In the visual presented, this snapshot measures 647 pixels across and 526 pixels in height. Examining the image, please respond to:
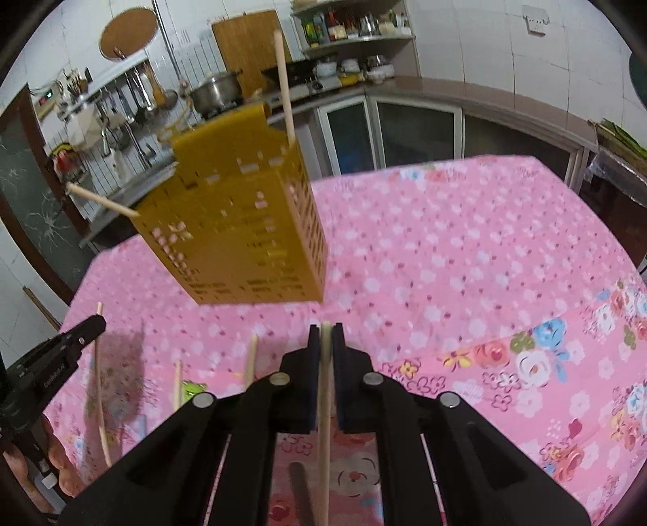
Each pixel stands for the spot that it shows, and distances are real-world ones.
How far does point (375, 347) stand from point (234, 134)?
218 mm

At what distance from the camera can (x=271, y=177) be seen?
5.65 inches

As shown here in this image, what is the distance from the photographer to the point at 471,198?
28.2cm

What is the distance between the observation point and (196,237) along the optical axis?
18.3 centimetres

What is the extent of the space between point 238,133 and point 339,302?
178 millimetres

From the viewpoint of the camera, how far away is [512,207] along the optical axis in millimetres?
254

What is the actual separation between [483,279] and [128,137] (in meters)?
1.592

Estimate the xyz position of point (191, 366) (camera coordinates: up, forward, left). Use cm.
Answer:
(-9.8, 20.4, 12.9)

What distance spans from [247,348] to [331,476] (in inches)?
5.20

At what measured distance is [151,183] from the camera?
2.491 ft

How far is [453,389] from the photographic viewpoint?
147 mm

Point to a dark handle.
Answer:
(301, 486)

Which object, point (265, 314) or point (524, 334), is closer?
point (524, 334)

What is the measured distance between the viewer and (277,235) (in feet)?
0.582

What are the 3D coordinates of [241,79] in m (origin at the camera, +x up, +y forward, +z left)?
(1.104, 1.115, 0.494)

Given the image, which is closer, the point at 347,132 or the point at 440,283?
the point at 440,283

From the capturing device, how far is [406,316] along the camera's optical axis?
19.7 cm
